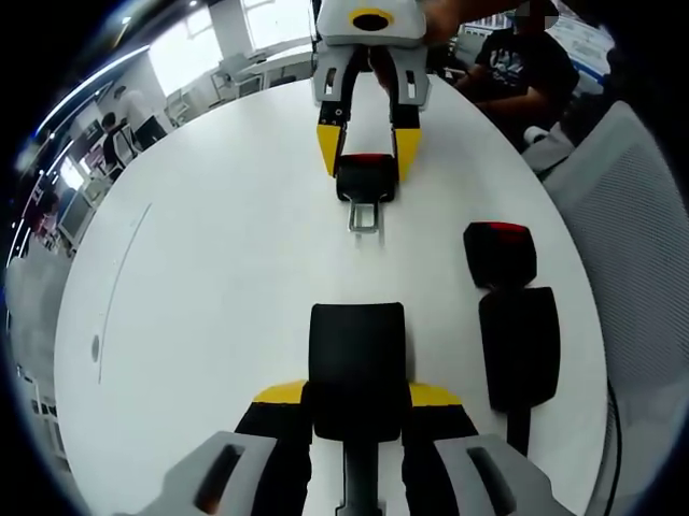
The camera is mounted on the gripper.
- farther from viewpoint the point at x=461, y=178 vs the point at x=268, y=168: the point at x=268, y=168
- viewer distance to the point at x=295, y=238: 0.18 meters
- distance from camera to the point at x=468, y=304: 0.14 meters
